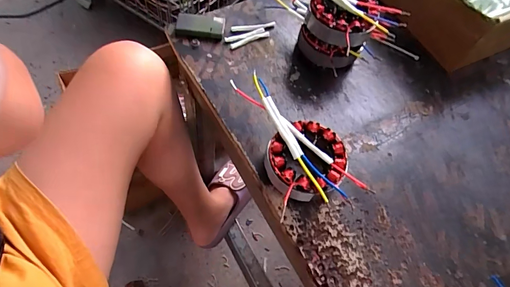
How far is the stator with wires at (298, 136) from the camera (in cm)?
40.1
